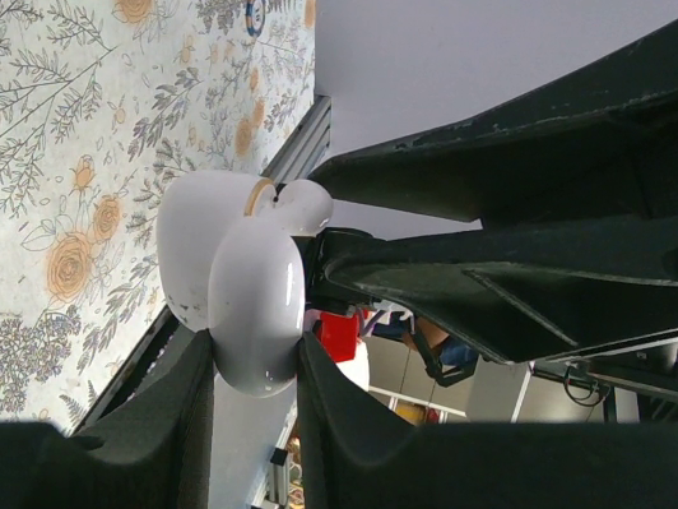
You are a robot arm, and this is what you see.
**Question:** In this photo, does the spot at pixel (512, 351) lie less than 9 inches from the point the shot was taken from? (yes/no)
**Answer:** Yes

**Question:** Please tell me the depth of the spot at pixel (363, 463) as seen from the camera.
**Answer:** 2.0 inches

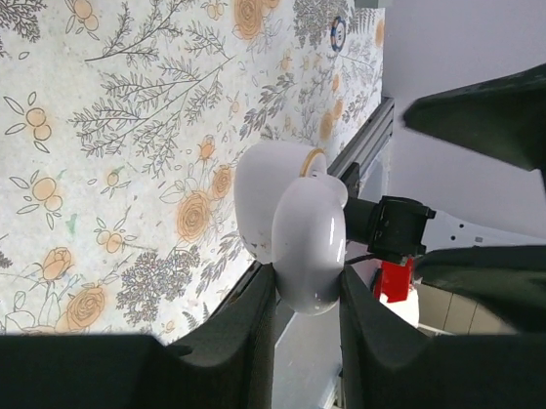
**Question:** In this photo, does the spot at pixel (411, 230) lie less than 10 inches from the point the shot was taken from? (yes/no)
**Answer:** No

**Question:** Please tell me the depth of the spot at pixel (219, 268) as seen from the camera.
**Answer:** 15.5 inches

